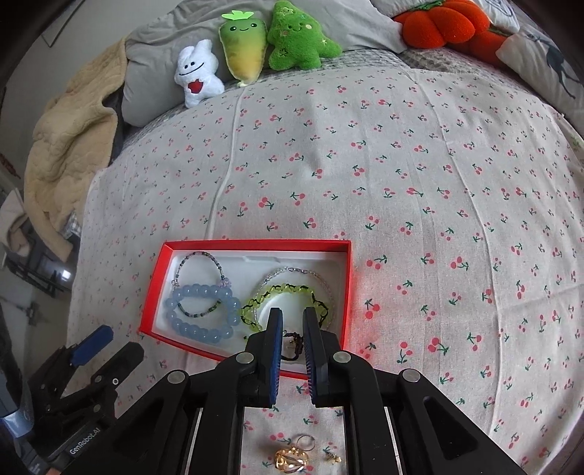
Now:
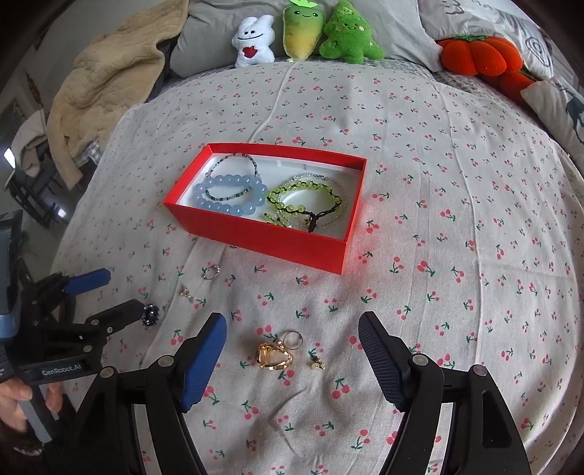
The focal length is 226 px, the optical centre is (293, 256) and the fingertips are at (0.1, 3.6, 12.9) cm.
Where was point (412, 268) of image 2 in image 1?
[422, 351]
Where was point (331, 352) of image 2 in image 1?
[344, 447]
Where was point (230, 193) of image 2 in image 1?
[202, 306]
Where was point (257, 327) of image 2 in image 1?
[269, 434]
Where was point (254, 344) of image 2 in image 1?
[271, 448]
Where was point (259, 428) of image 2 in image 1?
out of view
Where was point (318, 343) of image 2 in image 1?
[331, 442]
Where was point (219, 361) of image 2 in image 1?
[244, 463]
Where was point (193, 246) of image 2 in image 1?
[186, 360]
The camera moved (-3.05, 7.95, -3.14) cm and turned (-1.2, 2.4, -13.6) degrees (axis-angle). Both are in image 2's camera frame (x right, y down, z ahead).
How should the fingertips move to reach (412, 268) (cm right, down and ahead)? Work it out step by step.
In image 1: (422, 351)
Lens distortion: too large to triangulate
Estimated depth ≈ 17.8 cm
Right of the camera ≈ 10.4 cm
Down from the camera ≈ 1.1 cm
Offset = (right, down, depth) − fingertips = (10.4, 1.1, 17.8) − (0.1, 3.6, 12.9) = (10.3, -2.5, 4.9) cm
Between the fingers? no
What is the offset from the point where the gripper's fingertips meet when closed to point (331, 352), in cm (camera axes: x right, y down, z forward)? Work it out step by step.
In image 1: (344, 447)
Lens distortion: too large to triangulate
Estimated depth ≈ 16.1 cm
Right of the camera ≈ 2.9 cm
Down from the camera ≈ 7.4 cm
Offset = (right, down, depth) − fingertips = (2.9, 7.4, 16.1) − (0.1, 3.6, 12.9) = (2.8, 3.8, 3.2) cm
Between the fingers? no
